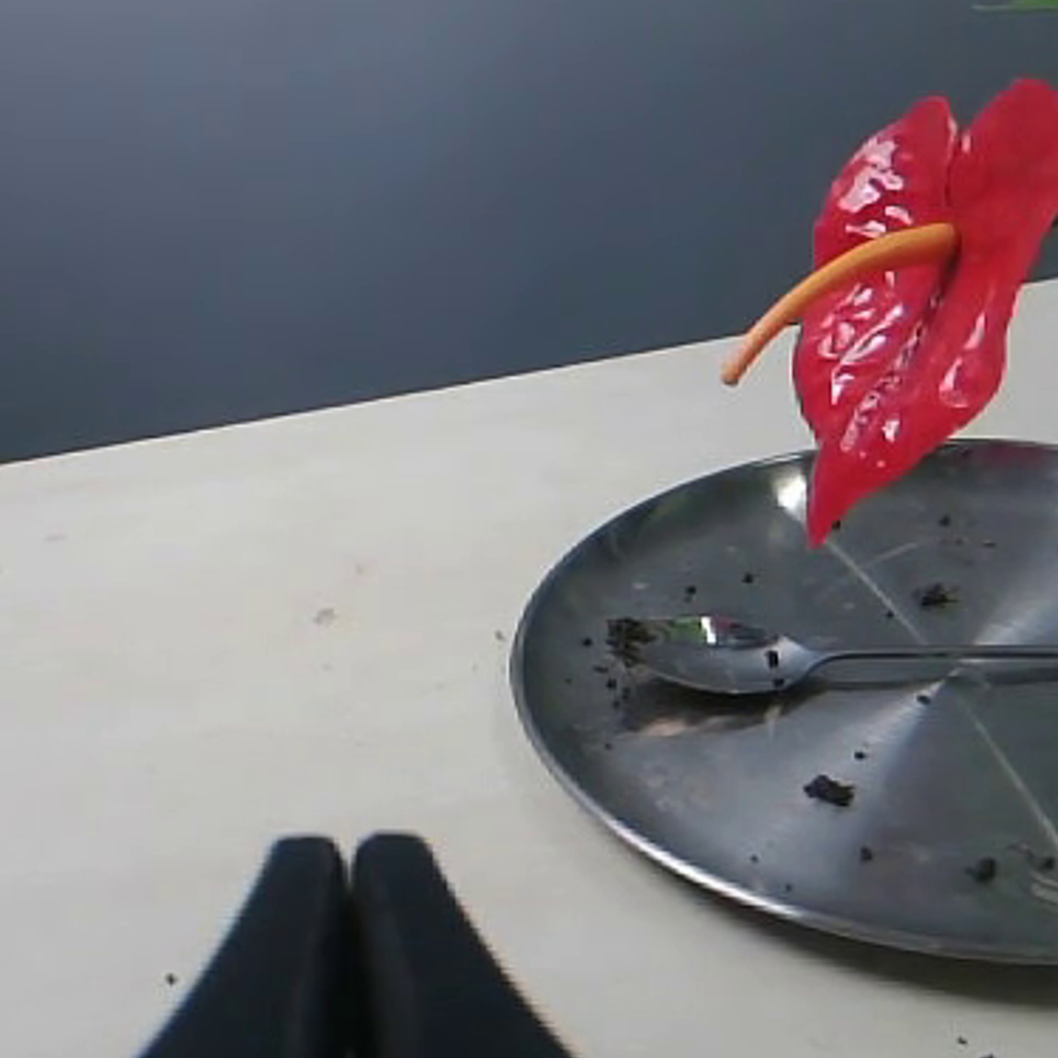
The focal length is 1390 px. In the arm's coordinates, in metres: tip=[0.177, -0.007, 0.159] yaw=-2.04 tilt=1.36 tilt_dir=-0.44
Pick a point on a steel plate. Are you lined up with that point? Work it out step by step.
Steel plate: at (1011, 833)
Where the gripper would land if lowered vertically: below the picture
Offset right in the picture: about 0.156 m
Offset up in the picture: about 0.198 m
Picture right, in the arm's axes = (cos(yaw), sin(yaw)) = (cos(-2.04), sin(-2.04)) = (-0.452, -0.892)
Picture up, in the arm's axes = (-sin(yaw), cos(yaw)) = (0.892, -0.452)
Move = offset right * picture right + offset up * picture up = 0.156 * (-0.452, -0.892) + 0.198 * (0.892, -0.452) = (0.106, -0.229) m
Target = tip + move = (0.177, -0.007) + (0.106, -0.229) = (0.283, -0.236) m
Length of the move = sqrt(0.106^2 + (-0.229)^2) = 0.252 m
Lined up (within 0.02 m)? 0.252 >= 0.02, so no
